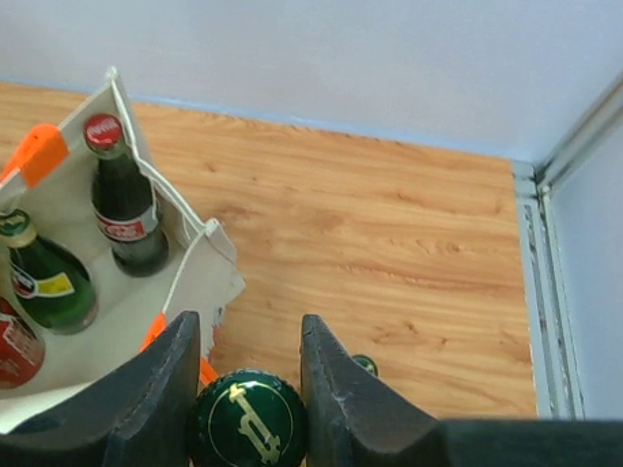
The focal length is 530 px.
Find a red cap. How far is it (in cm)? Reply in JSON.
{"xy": [102, 128], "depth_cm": 37.3}
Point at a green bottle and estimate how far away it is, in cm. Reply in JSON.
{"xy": [53, 289], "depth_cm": 46.0}
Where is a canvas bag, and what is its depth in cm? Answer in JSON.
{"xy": [44, 158], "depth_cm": 36.1}
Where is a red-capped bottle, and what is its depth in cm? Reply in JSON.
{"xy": [123, 194], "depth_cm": 43.6}
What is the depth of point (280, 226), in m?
0.637
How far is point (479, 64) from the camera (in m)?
0.599
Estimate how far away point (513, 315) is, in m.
0.612
